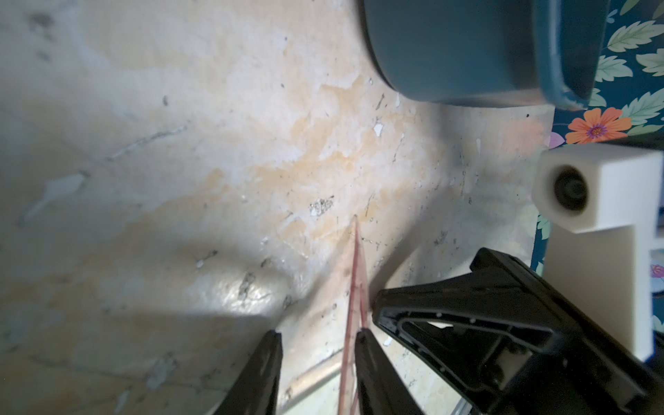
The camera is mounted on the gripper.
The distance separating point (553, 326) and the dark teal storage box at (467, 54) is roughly 4.2 inches.
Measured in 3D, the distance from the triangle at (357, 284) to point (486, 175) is 7.4 inches.
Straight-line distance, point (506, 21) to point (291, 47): 2.5 inches.
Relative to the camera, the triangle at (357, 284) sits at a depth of 4.5 inches.
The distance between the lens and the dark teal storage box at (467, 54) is 3.0 inches.
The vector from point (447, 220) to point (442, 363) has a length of 3.7 inches.
